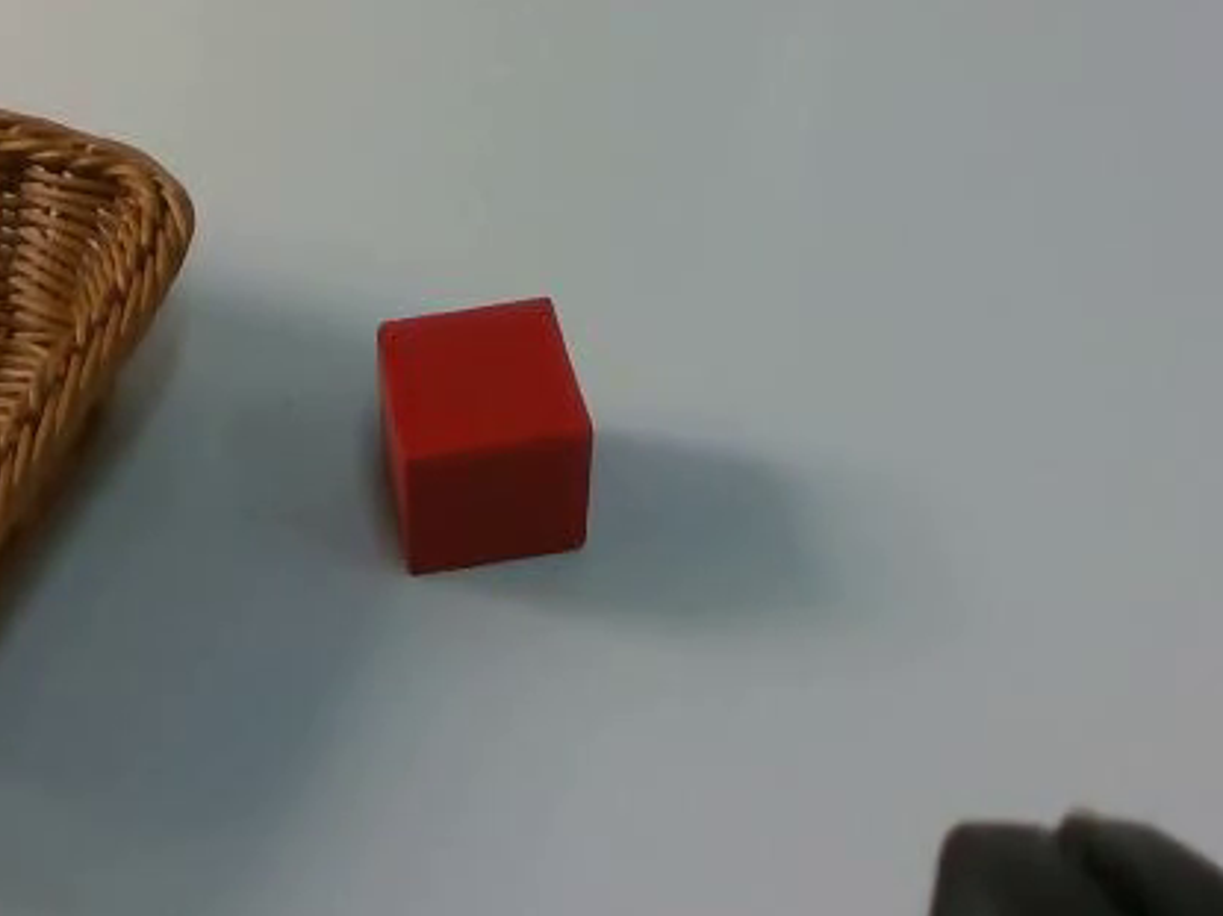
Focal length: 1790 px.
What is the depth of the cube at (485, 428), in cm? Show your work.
True span ≈ 6.9 cm
Opposite edges: (468, 311), (506, 561)
Apparent span = √((506 - 468)² + (561 - 311)²) = 253 px
Distance from the camera = focal length × true span / apparent span = 1790 × 6.9 / 253 = 48.8 cm
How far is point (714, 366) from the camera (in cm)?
54.3
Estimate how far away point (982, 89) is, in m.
0.63
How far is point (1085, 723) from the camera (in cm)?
45.4
